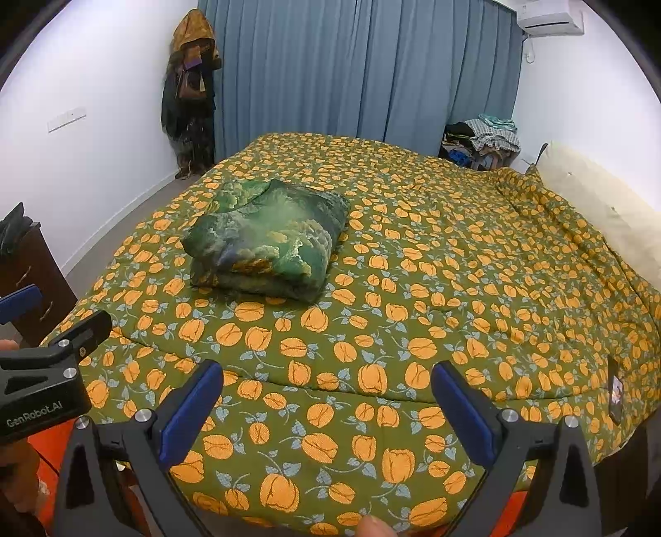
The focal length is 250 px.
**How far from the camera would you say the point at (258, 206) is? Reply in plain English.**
474mm, roughly.

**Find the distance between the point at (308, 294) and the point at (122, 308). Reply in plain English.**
~392mm

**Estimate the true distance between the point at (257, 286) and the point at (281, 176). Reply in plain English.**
Best guess: 621mm.

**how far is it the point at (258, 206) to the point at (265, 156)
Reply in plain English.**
Estimated: 791mm.

